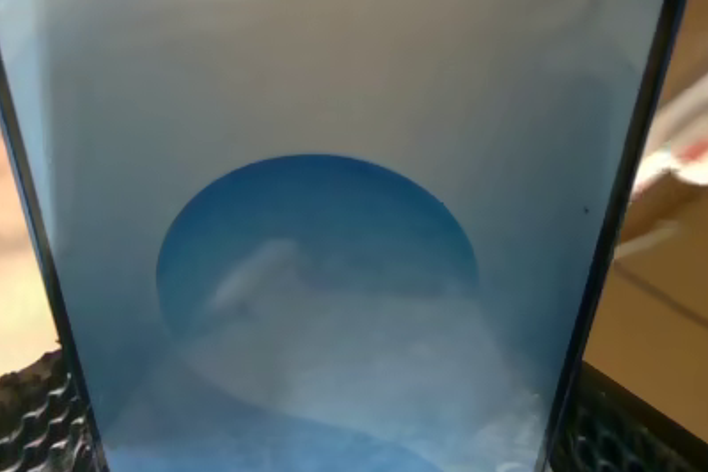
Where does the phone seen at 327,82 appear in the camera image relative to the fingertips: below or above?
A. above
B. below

A

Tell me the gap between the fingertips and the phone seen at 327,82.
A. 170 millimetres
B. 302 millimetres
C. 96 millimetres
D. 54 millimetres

D

